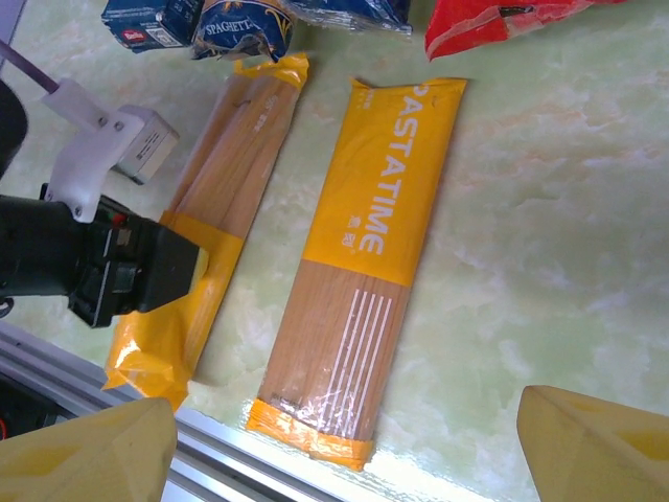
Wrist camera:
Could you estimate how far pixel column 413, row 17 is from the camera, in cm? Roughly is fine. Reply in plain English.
Looks like 33 cm.
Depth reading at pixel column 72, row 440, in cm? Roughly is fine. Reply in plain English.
7 cm from the camera.
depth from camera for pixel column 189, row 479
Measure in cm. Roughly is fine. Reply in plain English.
Around 32 cm.
